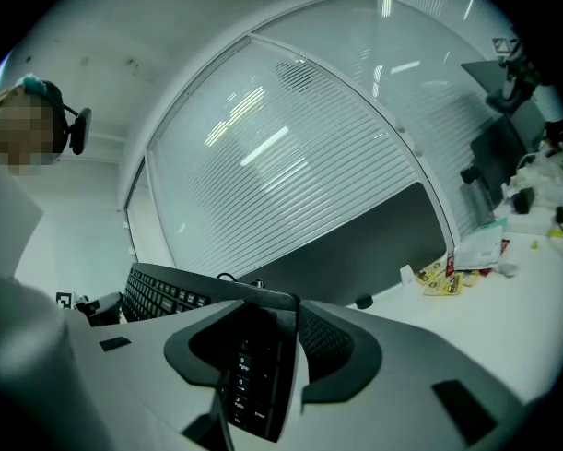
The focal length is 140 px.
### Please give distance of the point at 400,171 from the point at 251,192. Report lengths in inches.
20.6 in

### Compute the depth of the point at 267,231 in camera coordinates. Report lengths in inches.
20.0 in

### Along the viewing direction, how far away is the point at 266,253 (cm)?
51.2 cm

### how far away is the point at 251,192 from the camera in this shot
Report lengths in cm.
52.7 cm

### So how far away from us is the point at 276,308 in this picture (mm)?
96 mm

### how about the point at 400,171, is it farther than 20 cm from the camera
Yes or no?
yes

